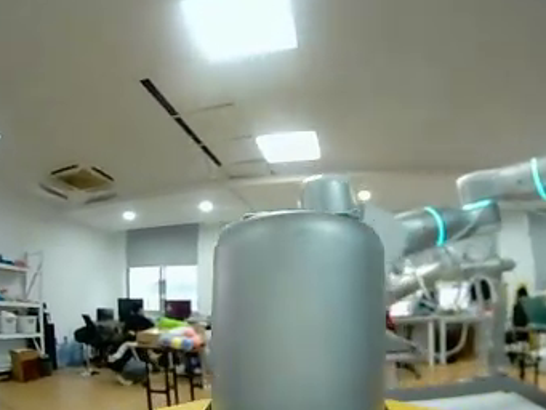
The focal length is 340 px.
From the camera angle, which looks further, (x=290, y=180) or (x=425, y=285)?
(x=290, y=180)

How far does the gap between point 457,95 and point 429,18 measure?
3.181ft

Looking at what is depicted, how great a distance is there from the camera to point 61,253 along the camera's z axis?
4.54 meters

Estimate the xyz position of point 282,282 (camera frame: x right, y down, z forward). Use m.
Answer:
(0.002, 0.018, 0.076)

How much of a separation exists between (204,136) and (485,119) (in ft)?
9.05

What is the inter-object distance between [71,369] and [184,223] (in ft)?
9.83

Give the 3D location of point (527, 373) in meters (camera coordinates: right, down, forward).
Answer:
(2.205, 1.388, 2.050)

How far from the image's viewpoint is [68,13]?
156.5cm

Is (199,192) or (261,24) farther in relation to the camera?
(199,192)

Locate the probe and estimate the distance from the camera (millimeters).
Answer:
(297, 345), 71 millimeters

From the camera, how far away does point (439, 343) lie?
3.91m

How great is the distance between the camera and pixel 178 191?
4521 mm

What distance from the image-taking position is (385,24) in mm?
1888

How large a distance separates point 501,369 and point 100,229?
19.408 ft

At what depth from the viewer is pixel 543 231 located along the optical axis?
3.90 meters

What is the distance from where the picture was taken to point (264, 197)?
4761mm

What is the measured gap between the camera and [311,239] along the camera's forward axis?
79 mm
